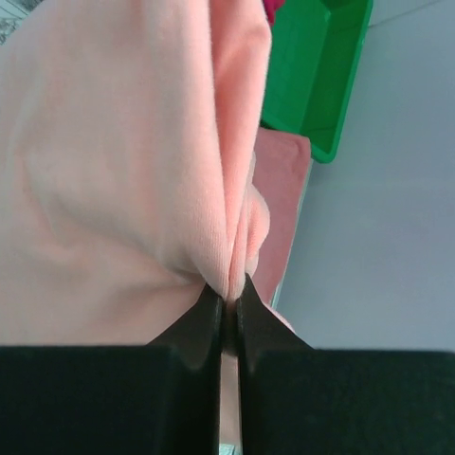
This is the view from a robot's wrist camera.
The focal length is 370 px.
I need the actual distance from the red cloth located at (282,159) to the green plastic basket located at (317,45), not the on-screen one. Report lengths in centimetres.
23.8 centimetres.
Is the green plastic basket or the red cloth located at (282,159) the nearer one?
The red cloth.
